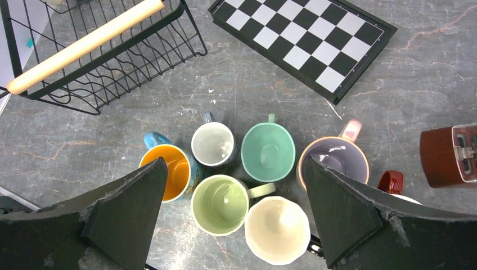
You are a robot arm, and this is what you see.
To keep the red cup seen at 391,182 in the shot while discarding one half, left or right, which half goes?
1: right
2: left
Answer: 2
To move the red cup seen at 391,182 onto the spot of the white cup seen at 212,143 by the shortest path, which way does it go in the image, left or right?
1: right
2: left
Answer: 2
